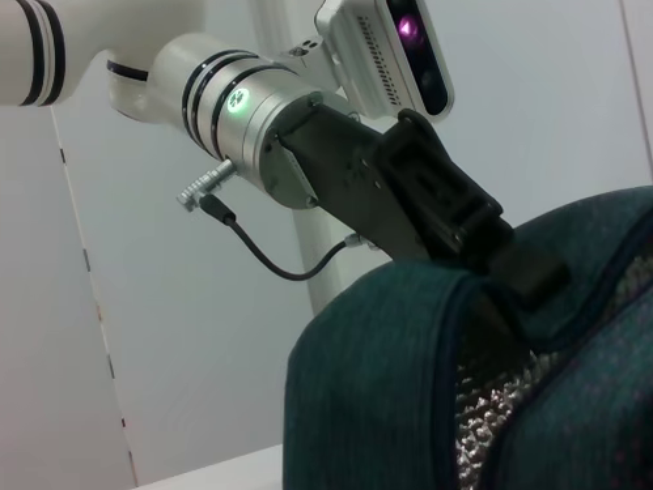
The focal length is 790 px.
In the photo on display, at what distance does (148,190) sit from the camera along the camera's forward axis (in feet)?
4.087

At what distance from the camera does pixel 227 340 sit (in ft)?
4.205

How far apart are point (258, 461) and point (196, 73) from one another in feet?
1.456

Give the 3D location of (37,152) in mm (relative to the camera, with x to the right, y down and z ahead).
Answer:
(-452, -145, 1241)

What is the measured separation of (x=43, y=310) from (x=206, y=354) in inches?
10.54

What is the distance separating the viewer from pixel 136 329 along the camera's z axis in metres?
1.281

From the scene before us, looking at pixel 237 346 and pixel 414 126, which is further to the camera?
pixel 237 346

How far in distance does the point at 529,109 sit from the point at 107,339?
81.8 centimetres

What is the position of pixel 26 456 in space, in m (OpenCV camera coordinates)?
(-0.486, 0.344, 1.293)

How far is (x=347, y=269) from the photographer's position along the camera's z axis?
3.931ft

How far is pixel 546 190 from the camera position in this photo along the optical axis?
28.51 inches

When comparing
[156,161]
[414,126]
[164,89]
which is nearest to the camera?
[414,126]

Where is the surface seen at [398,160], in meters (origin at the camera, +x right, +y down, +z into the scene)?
(0.026, -0.031, 0.291)

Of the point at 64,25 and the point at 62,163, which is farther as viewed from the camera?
the point at 62,163

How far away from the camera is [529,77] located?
713 mm

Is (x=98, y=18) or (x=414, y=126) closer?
(x=414, y=126)

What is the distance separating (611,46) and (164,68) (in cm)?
37.7

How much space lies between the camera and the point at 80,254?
126.3 cm

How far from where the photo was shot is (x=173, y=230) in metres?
1.255

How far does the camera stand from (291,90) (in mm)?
364

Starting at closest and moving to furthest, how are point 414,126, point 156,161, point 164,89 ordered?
point 414,126
point 164,89
point 156,161

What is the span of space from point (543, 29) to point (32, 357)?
3.151 ft

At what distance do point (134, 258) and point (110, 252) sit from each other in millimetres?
38
